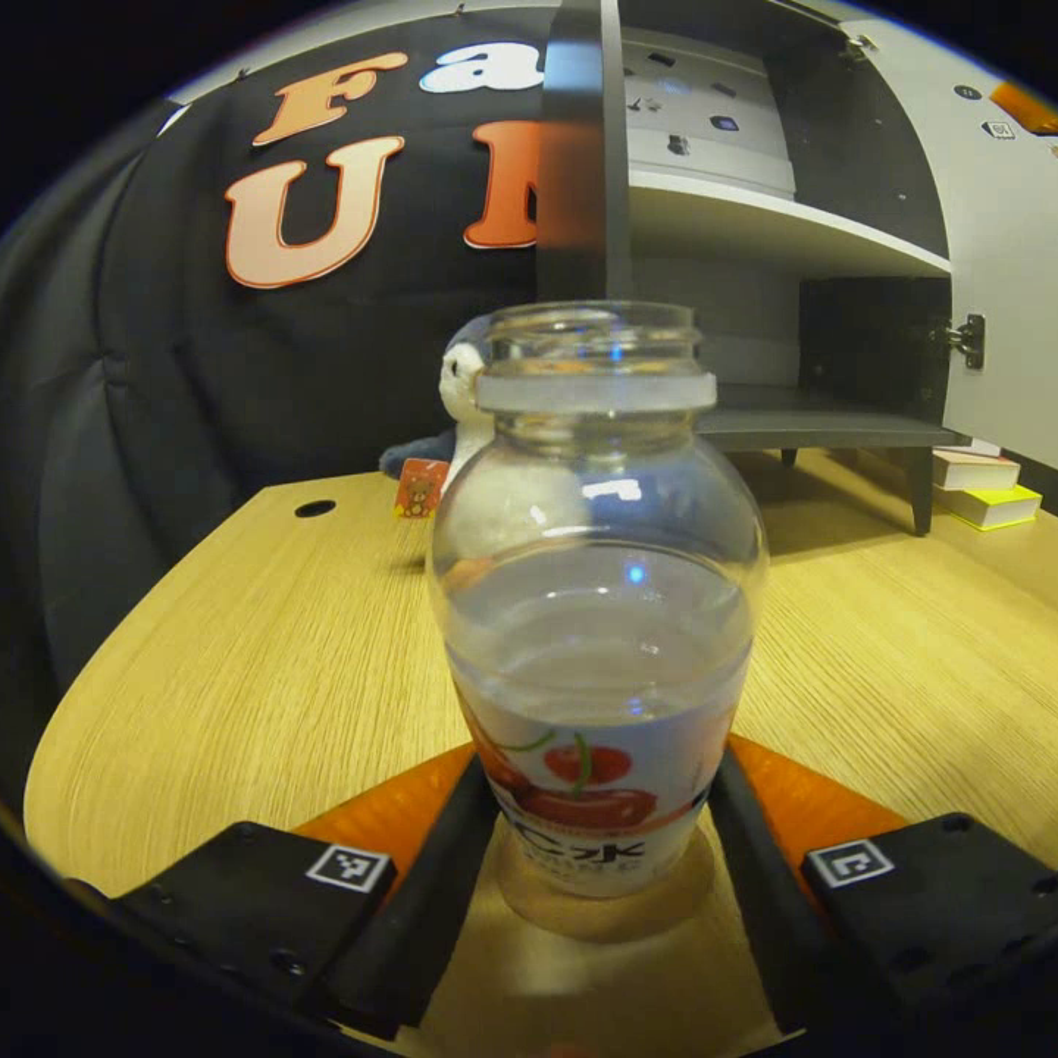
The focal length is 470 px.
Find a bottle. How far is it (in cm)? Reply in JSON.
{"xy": [601, 545], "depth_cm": 7.7}
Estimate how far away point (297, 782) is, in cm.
17.4
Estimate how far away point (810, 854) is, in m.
0.066
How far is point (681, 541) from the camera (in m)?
0.078
